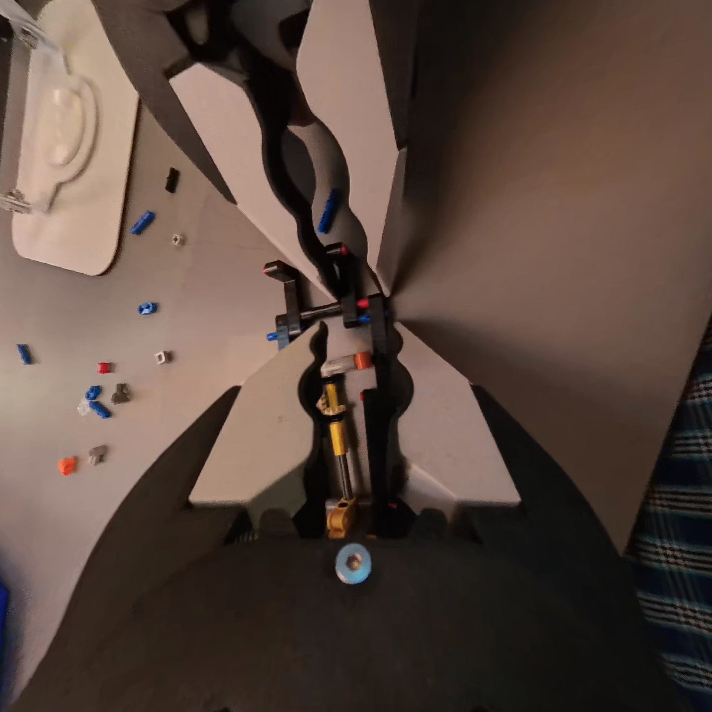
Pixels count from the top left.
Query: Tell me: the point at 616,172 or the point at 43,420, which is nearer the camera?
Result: The point at 616,172, I think.
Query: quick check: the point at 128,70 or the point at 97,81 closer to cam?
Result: The point at 128,70 is nearer.
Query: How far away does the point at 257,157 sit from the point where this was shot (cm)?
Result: 10.9 centimeters or so.
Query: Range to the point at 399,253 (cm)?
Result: 15.3 centimeters.
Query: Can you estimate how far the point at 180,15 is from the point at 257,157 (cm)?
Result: Estimated: 3.9 centimeters.
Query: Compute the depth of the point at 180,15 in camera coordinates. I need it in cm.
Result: It's 9.0 centimeters away.
